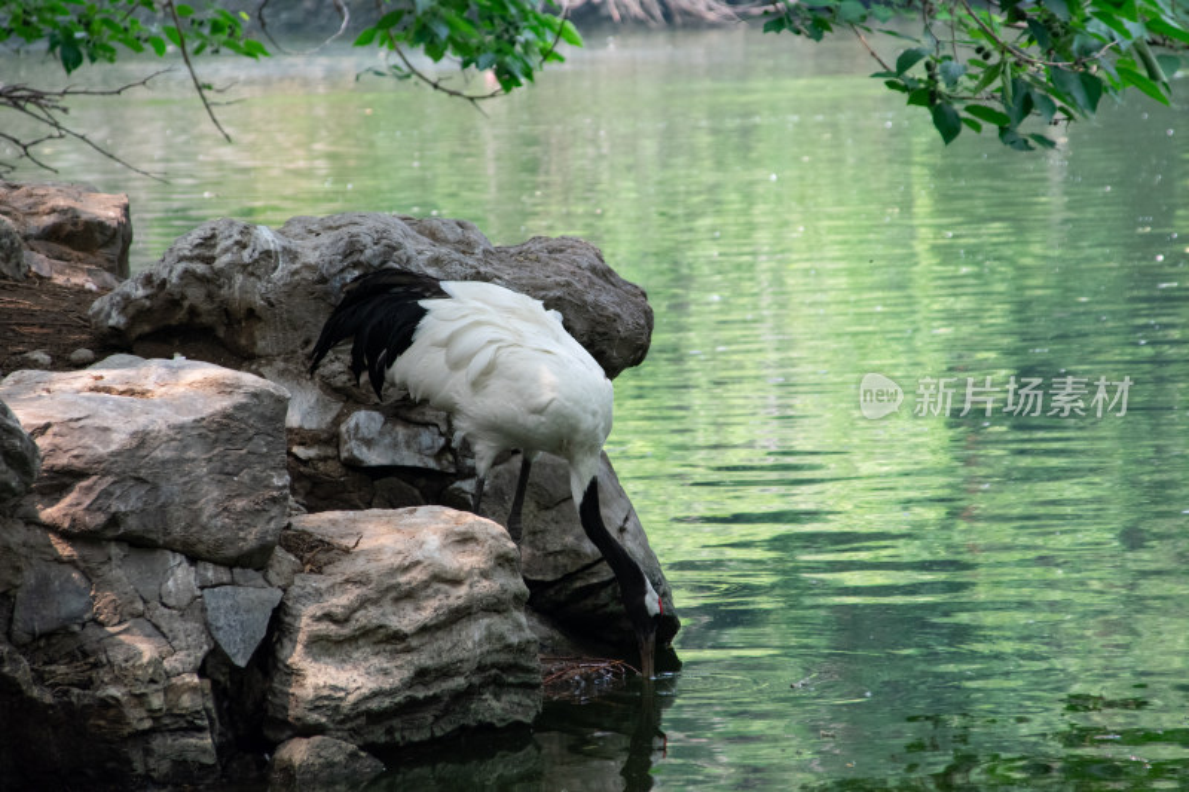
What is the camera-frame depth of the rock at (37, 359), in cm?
1401.6
